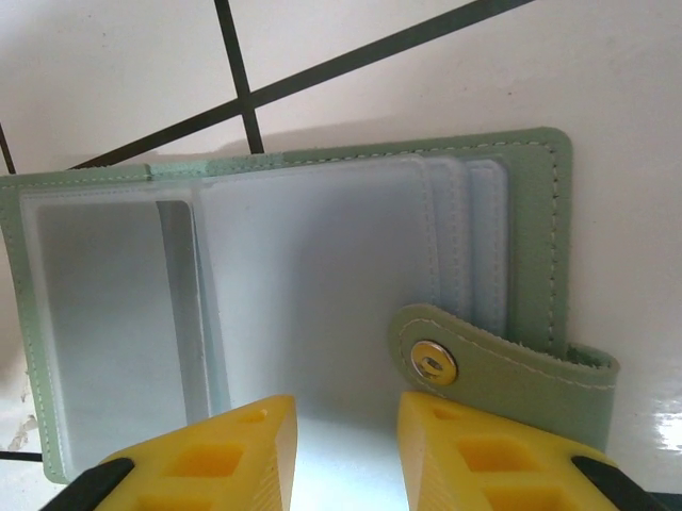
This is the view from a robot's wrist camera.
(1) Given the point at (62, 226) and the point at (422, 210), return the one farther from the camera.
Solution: The point at (62, 226).
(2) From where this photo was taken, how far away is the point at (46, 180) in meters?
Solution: 0.12 m.
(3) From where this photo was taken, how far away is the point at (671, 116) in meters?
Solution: 0.07 m.
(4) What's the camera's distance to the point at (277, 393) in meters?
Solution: 0.10 m.
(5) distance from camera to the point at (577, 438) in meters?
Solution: 0.07 m.
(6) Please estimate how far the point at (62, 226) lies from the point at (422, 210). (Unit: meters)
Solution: 0.11 m.
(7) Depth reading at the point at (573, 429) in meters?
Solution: 0.07 m.
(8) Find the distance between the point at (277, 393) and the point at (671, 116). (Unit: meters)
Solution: 0.10 m.
